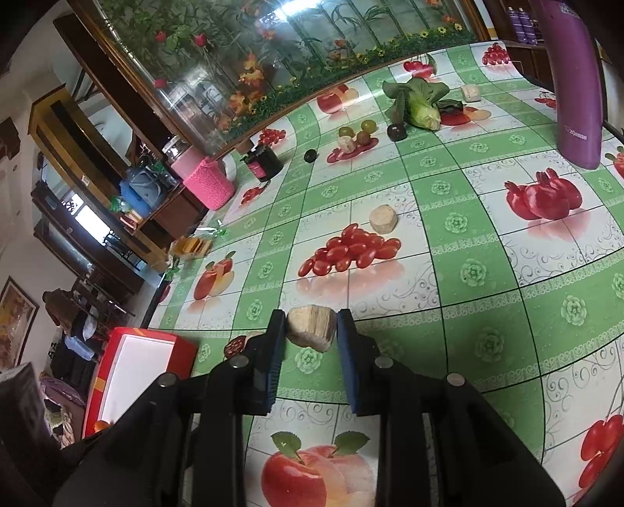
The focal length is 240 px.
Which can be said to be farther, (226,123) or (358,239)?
(226,123)

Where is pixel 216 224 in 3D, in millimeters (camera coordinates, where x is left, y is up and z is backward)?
(178, 62, -435)

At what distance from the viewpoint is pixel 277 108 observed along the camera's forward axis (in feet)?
3.568

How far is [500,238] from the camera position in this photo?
13.5cm

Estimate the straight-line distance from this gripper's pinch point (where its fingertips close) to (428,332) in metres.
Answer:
0.074

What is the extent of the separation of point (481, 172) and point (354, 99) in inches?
13.58

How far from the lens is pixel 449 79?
314 millimetres

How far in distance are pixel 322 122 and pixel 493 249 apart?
44.0 cm

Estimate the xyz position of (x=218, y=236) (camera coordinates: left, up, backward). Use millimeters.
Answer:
(159, 37, -396)

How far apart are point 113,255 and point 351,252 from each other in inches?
156.35

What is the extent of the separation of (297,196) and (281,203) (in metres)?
0.026

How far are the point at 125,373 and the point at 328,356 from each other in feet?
1.161

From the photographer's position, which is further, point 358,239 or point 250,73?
point 250,73

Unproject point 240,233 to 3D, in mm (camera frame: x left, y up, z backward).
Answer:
(105, 37, -352)

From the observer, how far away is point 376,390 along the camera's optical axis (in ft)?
0.226

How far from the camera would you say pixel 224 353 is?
0.193m

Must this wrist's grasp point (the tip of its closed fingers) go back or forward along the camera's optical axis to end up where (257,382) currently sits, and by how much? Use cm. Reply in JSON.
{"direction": "back", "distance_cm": 5.7}

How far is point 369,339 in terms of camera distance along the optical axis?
9.6cm

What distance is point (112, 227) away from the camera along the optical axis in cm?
171.8

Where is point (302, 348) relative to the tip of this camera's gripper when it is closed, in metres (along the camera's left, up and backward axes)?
(0.006, -0.033, -0.045)

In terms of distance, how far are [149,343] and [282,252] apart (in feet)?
0.822

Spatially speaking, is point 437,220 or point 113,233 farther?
point 113,233

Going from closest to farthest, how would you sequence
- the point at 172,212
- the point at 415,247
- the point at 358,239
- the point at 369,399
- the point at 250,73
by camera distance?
the point at 369,399
the point at 415,247
the point at 358,239
the point at 250,73
the point at 172,212

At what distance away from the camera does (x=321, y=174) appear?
334mm

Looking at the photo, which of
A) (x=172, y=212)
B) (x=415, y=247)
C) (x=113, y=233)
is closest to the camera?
(x=415, y=247)

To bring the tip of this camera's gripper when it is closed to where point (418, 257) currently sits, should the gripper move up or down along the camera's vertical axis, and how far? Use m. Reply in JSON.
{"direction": "up", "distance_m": 0.036}

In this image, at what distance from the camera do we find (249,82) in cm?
96.0
